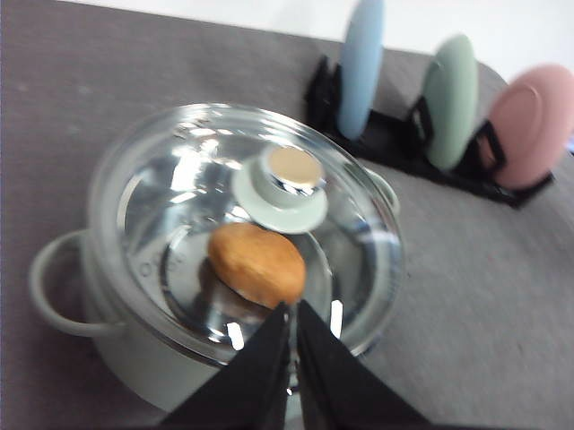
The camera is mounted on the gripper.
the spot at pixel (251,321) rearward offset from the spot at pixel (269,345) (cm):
27.8
